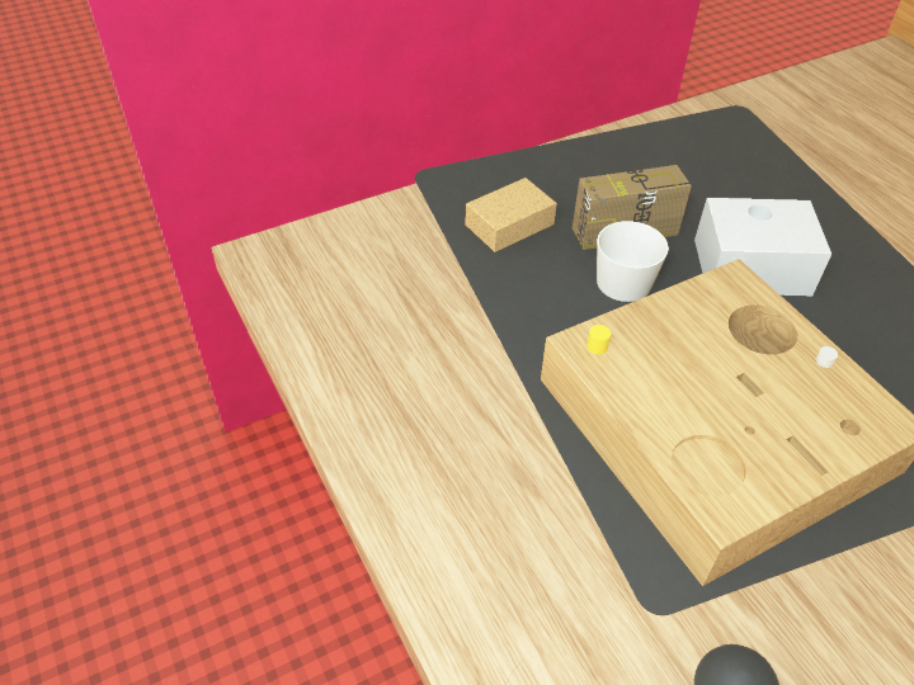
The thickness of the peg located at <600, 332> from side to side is 14 mm.
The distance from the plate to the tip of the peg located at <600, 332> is 14 mm.
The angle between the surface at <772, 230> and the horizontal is 0 degrees.
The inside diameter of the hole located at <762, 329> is 46 mm.
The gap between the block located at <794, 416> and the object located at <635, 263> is 27 mm.
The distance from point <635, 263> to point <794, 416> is 200 mm.
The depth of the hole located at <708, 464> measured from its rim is 4 mm.
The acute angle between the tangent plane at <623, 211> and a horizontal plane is 90 degrees.
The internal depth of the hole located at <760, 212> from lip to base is 11 mm.
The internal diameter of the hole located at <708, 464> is 44 mm.
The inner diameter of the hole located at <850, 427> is 12 mm.
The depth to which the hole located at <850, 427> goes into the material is 9 mm.
